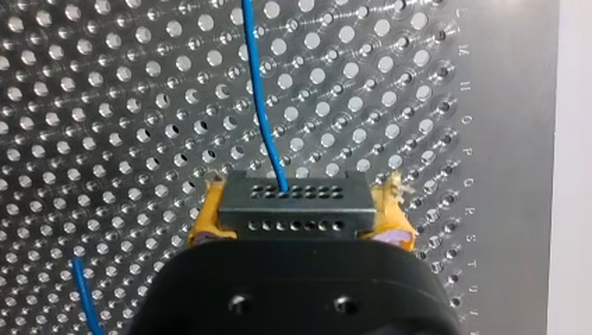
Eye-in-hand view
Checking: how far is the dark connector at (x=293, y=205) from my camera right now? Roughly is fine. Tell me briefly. Estimated at 114 millimeters.
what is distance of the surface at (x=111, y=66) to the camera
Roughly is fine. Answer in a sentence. That's 264 millimeters.
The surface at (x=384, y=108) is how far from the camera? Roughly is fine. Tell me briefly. About 253 millimeters.
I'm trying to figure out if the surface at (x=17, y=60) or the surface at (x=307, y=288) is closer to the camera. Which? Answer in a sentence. The surface at (x=307, y=288) is closest.
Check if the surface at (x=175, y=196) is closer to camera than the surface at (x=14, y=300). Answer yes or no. Yes.
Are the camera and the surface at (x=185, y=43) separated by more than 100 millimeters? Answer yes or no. Yes.
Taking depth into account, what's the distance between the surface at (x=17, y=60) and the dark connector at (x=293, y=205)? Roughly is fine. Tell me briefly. Best guess: 251 millimeters.
